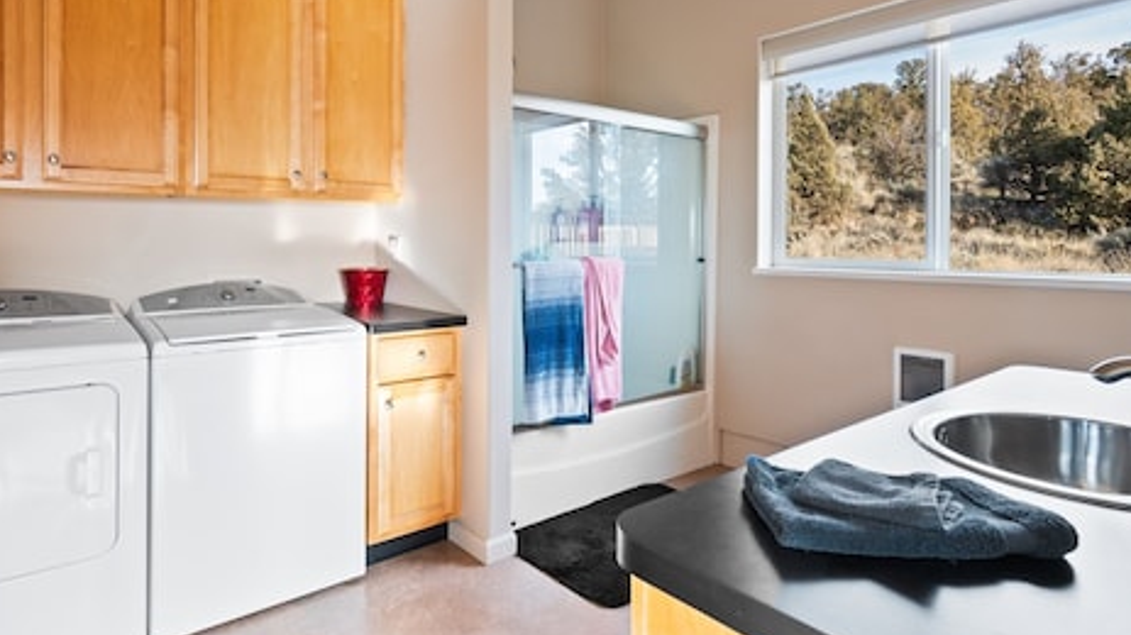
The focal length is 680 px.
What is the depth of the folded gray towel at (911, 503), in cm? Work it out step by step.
Endpoints: (744, 498), (1074, 528)
Actual size ≈ 34.1 cm
Size in the image = √((1074 - 744)² + (528 - 498)²) = 331 px
Distance = focal length × actual size / size in the image = 680 × 34.1 / 331 = 70.1 cm
